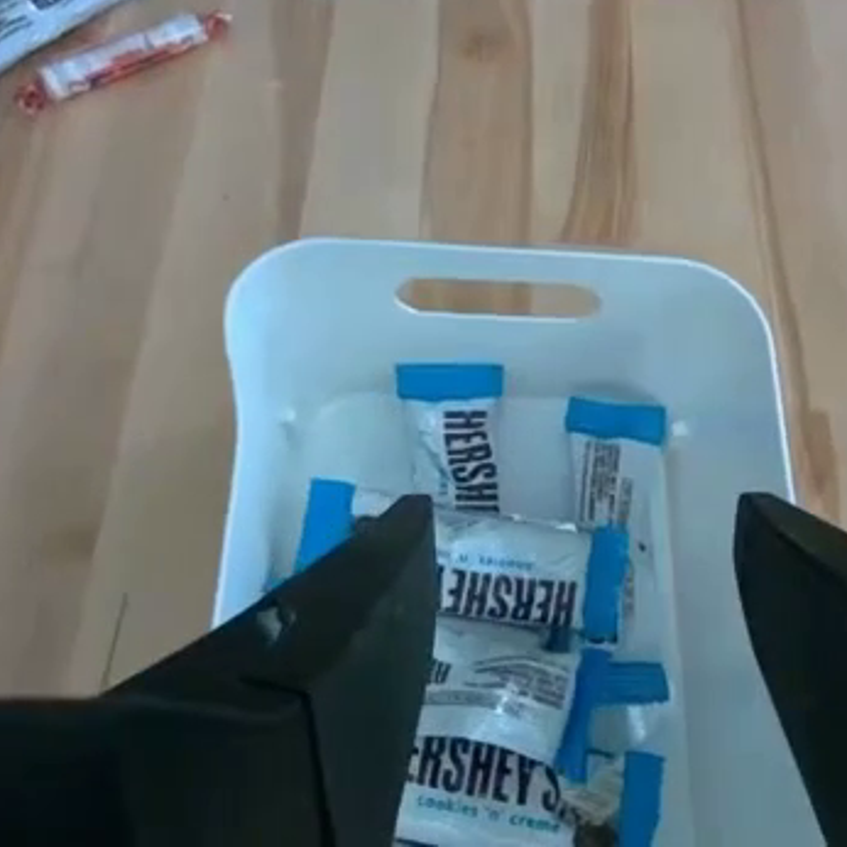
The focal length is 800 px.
Quick one: is the white bin located at (321, 334) leftward of the tool tip? Yes or no? -> Yes
Quick check: fingertips to the white bin located at (321, 334), along the approach axis, how far? -> Approximately 122 millimetres.
